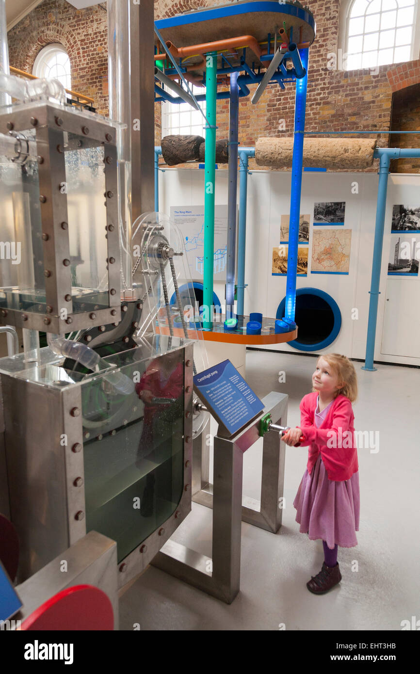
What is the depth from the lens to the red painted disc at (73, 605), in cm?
80.0
